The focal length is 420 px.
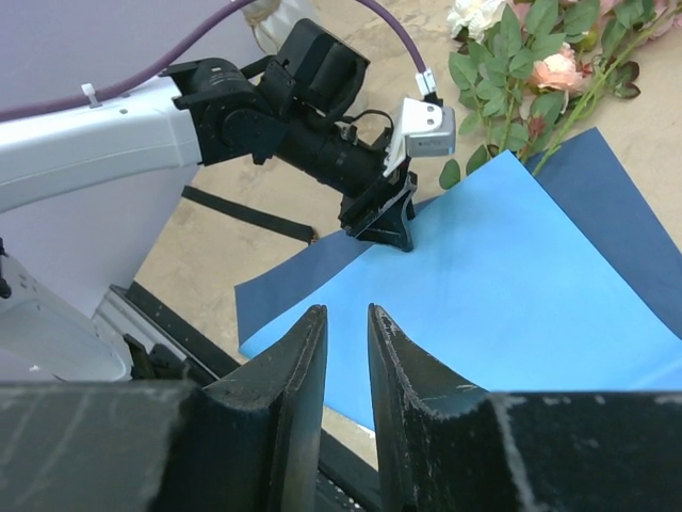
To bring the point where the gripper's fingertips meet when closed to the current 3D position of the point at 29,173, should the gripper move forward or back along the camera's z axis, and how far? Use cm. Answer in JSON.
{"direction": "forward", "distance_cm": 13.4}

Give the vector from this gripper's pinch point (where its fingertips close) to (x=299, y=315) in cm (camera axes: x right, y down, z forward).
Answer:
(-6.5, 5.2, 41.4)

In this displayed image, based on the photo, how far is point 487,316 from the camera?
1.520 ft

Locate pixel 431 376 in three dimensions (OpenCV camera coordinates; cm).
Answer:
(1.6, 2.2, 8.3)

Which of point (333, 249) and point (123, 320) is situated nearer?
point (333, 249)

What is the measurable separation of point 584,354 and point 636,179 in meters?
0.198

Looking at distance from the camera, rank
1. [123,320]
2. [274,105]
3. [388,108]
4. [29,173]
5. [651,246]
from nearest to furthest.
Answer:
[29,173]
[274,105]
[651,246]
[388,108]
[123,320]

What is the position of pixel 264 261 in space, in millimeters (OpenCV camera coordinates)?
(-129, -1, 640)

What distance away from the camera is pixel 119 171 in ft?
1.031

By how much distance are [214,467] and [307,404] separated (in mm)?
47

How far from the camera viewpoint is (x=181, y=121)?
0.310 meters

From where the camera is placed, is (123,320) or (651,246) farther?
(123,320)

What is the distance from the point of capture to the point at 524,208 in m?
0.463

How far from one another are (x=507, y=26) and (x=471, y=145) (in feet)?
0.460

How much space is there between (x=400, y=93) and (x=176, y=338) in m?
0.520

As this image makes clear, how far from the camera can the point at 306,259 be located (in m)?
0.582

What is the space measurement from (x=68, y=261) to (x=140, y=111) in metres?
0.535

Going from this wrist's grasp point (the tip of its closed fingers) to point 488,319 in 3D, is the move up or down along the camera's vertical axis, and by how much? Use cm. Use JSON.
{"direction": "down", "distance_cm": 4.5}

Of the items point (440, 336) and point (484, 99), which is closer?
point (440, 336)

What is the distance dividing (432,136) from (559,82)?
21.5 cm

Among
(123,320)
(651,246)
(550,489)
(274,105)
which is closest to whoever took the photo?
(550,489)

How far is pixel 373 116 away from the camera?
0.642m

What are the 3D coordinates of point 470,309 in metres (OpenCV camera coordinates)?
(0.137, 0.053, 0.473)

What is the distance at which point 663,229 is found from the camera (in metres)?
0.417

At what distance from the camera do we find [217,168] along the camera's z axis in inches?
30.36

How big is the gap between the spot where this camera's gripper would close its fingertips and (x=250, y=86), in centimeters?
25.1

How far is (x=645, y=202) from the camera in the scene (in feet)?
1.418
